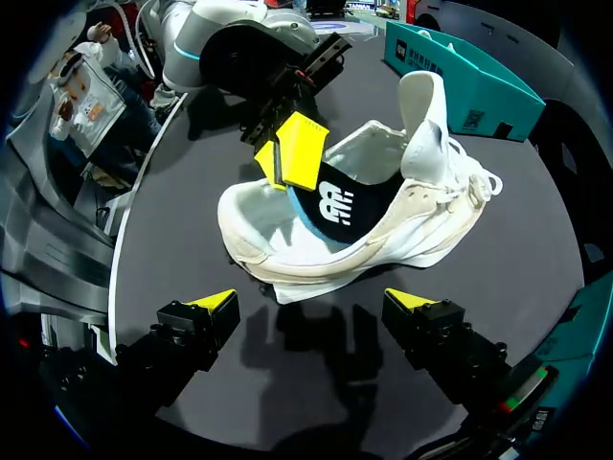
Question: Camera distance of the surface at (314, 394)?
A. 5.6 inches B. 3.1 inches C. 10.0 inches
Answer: A. 5.6 inches

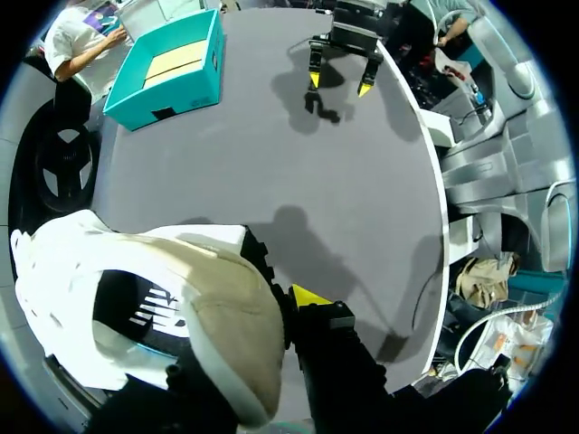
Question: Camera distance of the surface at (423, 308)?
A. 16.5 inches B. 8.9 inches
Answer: A. 16.5 inches

